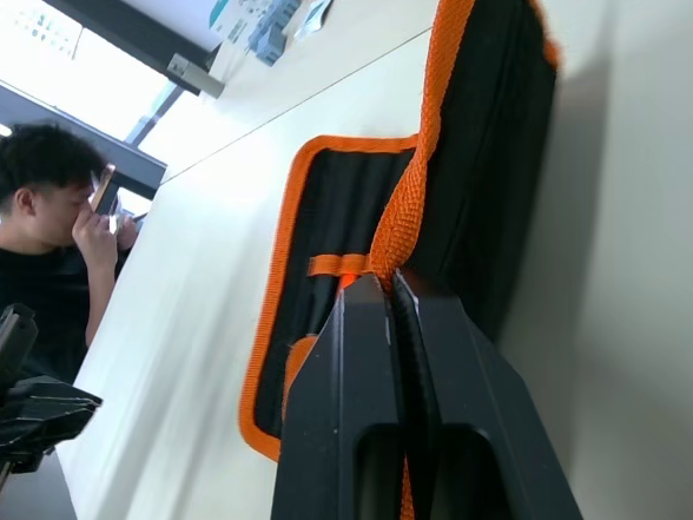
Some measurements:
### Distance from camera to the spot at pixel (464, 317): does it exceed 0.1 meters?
No

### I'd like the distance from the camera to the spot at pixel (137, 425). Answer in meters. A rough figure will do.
I'd estimate 0.42 meters.

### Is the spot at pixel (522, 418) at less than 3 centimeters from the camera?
No

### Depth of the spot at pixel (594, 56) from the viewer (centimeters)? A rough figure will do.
17 centimeters or so.

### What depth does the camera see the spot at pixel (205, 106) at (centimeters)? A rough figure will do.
The spot at pixel (205, 106) sits about 84 centimeters away.

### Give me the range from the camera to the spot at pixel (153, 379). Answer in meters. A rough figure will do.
Around 0.44 meters.

